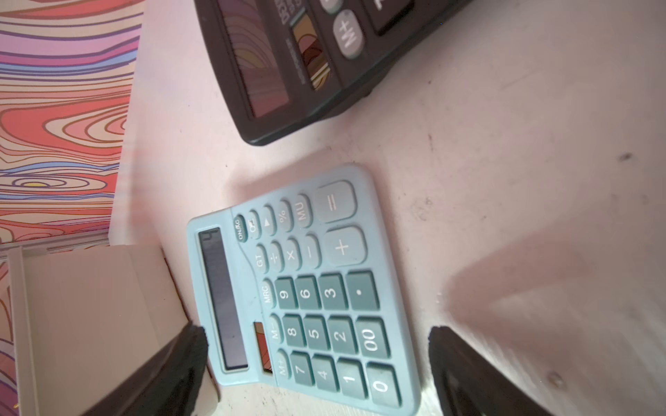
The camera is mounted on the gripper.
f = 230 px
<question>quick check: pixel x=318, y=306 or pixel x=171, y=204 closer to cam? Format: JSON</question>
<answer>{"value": "pixel x=318, y=306"}</answer>
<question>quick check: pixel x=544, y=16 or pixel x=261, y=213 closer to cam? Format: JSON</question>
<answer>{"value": "pixel x=544, y=16"}</answer>
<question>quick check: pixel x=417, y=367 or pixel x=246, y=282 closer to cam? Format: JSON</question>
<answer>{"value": "pixel x=417, y=367"}</answer>
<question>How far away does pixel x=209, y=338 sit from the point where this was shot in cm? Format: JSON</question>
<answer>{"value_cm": 18.0}</answer>
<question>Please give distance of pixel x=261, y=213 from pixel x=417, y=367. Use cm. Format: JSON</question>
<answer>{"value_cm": 11.9}</answer>
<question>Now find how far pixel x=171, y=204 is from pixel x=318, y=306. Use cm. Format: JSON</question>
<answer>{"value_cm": 28.4}</answer>
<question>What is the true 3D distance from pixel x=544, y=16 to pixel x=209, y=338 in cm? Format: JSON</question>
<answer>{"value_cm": 24.3}</answer>
